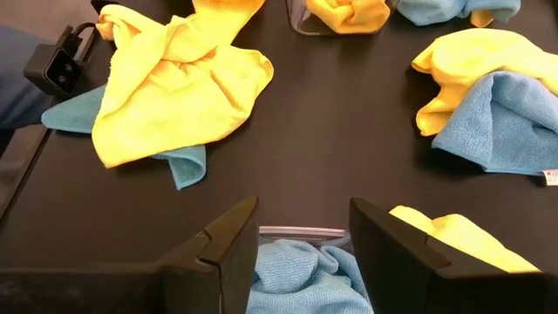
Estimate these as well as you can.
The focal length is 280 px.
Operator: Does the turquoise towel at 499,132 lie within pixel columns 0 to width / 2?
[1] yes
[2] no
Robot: 2
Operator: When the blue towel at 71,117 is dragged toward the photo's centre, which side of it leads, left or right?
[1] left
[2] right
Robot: 2
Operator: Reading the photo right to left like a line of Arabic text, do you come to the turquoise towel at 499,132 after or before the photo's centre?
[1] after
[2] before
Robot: 2
